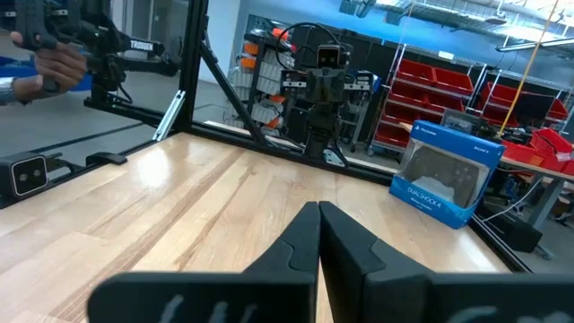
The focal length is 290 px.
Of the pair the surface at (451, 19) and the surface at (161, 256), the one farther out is the surface at (451, 19).
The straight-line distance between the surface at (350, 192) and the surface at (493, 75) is 4.8 meters.
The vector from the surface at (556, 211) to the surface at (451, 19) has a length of 3.2 meters.
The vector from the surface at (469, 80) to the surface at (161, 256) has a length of 4.8 meters.
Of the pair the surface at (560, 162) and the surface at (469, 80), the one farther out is the surface at (469, 80).
